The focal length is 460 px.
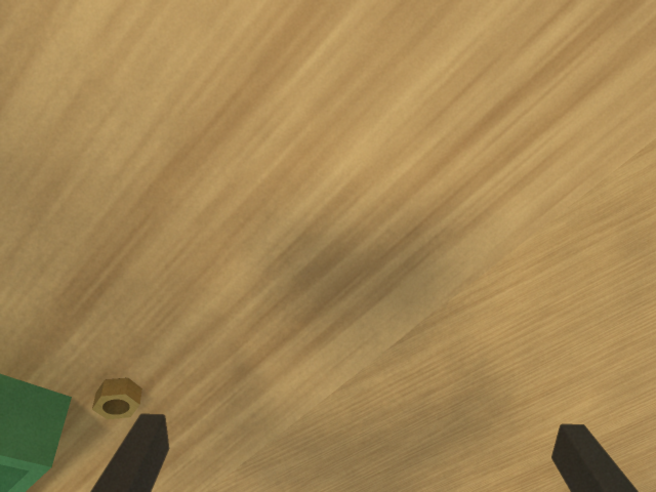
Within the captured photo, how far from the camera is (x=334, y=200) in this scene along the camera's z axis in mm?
161

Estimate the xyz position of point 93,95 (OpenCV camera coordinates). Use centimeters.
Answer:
(-6.4, -4.1, 12.6)

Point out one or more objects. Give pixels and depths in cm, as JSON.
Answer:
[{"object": "nut", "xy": [117, 392], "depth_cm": 18.7}]

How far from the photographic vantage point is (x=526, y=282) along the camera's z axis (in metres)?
0.209

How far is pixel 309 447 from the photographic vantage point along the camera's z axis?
25.6 cm

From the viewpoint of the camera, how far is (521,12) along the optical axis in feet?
0.444

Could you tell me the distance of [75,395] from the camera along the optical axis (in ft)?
0.635

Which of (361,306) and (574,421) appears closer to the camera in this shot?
(361,306)

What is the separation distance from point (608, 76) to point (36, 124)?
17.9 centimetres

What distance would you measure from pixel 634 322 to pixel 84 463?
29.2cm

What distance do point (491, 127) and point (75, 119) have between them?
0.426 ft

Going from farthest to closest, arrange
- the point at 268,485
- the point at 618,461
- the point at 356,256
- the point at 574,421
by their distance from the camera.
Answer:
the point at 618,461, the point at 574,421, the point at 268,485, the point at 356,256

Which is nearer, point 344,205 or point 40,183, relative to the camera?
point 40,183

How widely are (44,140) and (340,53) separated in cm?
8.8

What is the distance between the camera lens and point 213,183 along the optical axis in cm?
14.8

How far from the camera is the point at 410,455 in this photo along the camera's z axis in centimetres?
28.5

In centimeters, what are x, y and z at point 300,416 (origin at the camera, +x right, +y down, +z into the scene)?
(-1.4, 8.8, 23.6)

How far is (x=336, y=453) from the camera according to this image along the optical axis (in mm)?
266
